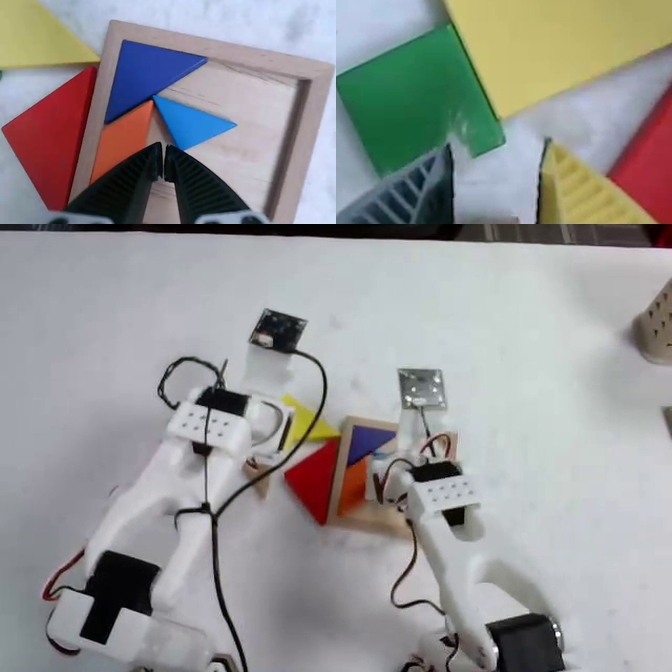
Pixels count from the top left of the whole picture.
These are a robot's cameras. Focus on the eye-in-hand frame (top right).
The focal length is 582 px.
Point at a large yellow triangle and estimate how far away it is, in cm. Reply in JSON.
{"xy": [552, 5], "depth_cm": 15.6}
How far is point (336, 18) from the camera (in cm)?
16.5
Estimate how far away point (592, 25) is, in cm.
15.6
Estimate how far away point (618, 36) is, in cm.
15.6
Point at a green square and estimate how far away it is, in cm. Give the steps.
Position in the image: (412, 100)
Opposite edges: (359, 138), (478, 80)
Span in the image = sqrt((478 - 359)^2 + (138 - 80)^2) = 132 px
Physical span: about 3.6 cm
Distance from the camera = focal length * physical span / span in the image = 582 * 3.6 / 132 = 15.9 cm
